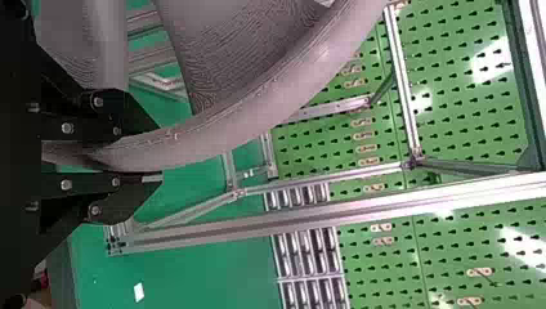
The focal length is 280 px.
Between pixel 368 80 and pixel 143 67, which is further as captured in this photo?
pixel 368 80

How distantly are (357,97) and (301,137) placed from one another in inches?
9.93

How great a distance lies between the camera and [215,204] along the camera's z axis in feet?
1.775

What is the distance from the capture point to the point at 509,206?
954 mm

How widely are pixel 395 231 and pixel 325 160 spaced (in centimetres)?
36.8

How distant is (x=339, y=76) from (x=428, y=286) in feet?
2.767

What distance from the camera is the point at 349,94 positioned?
105.2 centimetres

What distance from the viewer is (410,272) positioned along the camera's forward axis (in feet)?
3.337

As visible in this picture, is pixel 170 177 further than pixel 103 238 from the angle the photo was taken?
Yes

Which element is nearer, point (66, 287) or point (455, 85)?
point (66, 287)

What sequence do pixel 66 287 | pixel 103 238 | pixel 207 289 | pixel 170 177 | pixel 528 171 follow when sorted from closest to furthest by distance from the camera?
pixel 528 171, pixel 66 287, pixel 103 238, pixel 170 177, pixel 207 289

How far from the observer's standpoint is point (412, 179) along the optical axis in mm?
1010

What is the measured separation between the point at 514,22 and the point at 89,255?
44.1 cm

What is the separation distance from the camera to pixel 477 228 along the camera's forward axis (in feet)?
3.196

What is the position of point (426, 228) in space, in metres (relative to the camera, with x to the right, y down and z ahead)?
(0.555, 0.260, 1.005)

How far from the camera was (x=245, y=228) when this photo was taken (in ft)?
0.883

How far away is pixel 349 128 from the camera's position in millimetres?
1053

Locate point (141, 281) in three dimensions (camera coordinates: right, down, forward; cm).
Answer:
(-16.4, 15.3, 34.0)

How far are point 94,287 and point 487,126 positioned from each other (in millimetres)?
1177

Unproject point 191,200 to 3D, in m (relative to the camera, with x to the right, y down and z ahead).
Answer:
(-0.150, 0.078, 0.503)

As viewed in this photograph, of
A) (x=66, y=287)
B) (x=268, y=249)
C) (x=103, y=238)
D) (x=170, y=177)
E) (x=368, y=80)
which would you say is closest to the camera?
(x=66, y=287)

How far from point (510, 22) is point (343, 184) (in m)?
0.858

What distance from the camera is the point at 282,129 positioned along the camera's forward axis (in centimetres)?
110.4
